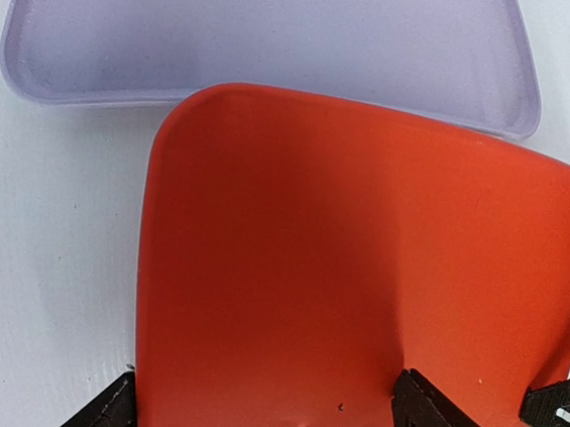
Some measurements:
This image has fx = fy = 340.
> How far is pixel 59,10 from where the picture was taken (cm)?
11.4 cm.
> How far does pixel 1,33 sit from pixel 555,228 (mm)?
262 mm.
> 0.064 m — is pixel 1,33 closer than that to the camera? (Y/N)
N.
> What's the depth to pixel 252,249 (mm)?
84 mm.
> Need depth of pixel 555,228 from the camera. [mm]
111 mm.
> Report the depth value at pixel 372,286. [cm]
9.2 cm.
